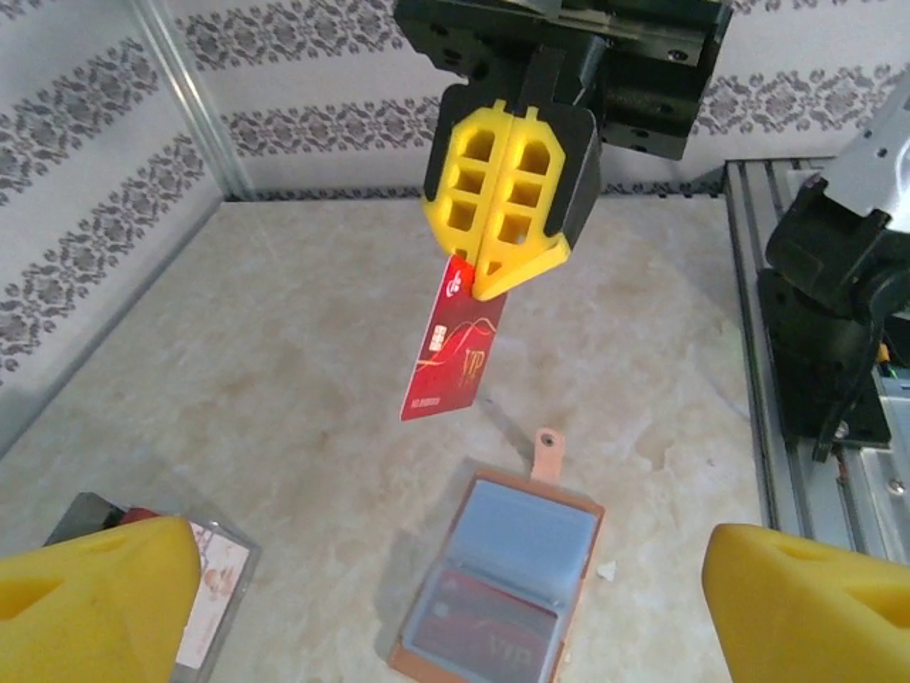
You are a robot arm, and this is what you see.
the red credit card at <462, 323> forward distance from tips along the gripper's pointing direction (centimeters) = 11
